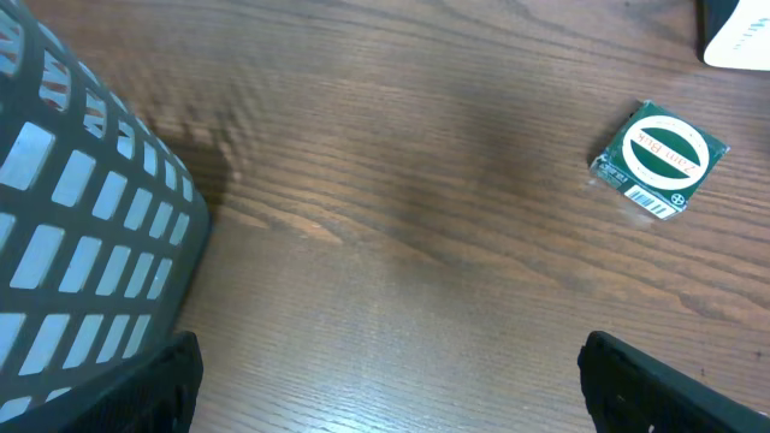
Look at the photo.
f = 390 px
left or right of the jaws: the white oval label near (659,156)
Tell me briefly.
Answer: The white oval label near (659,156)? right.
